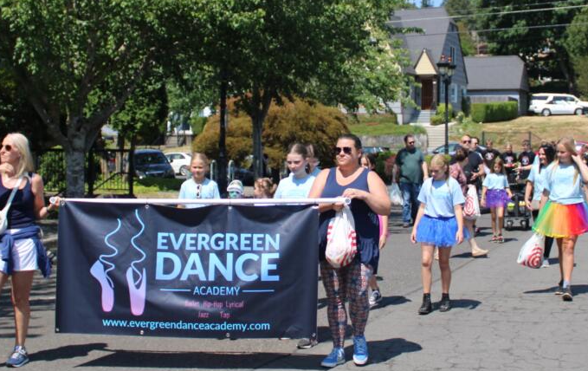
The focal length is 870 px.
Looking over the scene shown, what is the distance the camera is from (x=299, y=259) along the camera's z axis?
673 centimetres

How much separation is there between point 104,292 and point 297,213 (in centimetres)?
166

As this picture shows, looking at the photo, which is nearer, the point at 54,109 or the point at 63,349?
the point at 63,349

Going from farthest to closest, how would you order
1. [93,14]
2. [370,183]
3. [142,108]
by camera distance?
[142,108], [93,14], [370,183]

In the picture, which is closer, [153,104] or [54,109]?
[54,109]

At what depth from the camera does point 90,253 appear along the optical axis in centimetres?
692

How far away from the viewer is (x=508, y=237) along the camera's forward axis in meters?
16.4

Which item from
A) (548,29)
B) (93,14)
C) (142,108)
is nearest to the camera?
(93,14)

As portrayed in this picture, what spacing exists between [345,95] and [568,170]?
51.7ft

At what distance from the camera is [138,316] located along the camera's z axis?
6.85 metres

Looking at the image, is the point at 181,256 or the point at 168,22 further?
the point at 168,22

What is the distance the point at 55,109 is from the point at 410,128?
3646 centimetres

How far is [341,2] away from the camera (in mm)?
21484

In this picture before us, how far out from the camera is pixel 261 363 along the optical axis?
690 centimetres

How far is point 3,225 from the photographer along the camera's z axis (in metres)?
6.59

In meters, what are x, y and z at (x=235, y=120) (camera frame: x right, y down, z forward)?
(-2.20, -2.45, 33.04)

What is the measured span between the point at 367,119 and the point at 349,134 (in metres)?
51.1

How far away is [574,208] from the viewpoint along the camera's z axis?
9981mm

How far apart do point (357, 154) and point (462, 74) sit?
214 feet

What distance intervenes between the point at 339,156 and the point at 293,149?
1.25 m

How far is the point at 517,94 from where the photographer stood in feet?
239

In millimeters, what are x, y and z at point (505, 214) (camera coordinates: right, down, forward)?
(4494, 617, 18592)

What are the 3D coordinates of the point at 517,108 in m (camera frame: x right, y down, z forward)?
(17.05, -5.85, 66.75)
